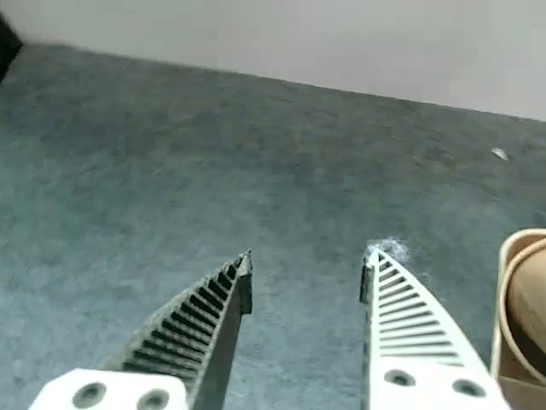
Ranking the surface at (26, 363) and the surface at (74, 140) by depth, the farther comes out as the surface at (74, 140).
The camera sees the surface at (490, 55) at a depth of 14.0 inches.
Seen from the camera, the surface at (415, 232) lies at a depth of 14.0 inches.
